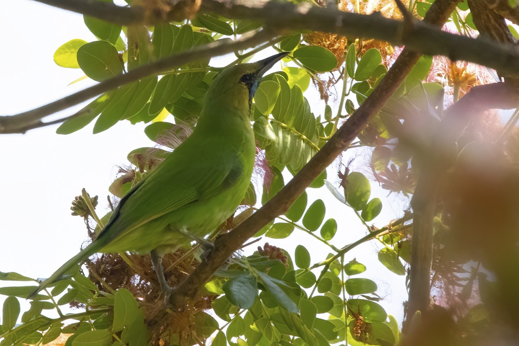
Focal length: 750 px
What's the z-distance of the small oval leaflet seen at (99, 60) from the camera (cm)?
~35.8 centimetres
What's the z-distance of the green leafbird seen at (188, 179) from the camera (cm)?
~40.8 centimetres
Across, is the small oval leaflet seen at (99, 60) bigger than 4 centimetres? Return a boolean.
false
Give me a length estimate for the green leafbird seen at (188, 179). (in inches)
~7.5 inches
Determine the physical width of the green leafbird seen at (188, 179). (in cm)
~4.6 centimetres
